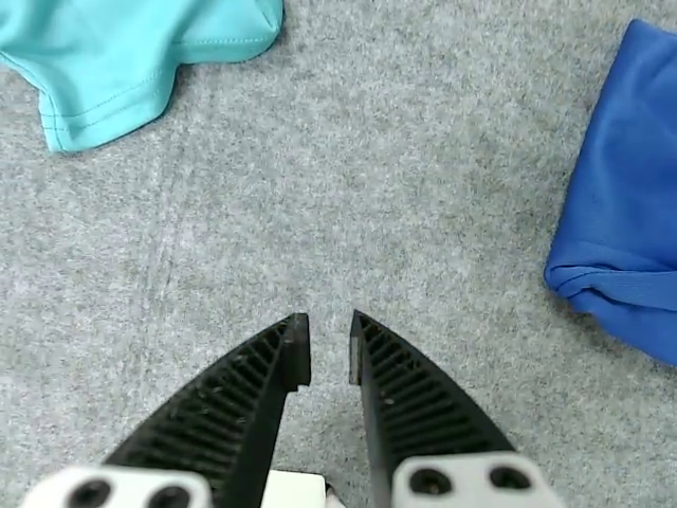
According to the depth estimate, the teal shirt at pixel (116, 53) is 238 mm from the camera.
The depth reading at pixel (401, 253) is 267 mm.
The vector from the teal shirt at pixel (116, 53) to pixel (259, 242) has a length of 118 mm.
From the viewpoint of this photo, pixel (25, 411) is 280 mm away.
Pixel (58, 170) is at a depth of 260 mm.
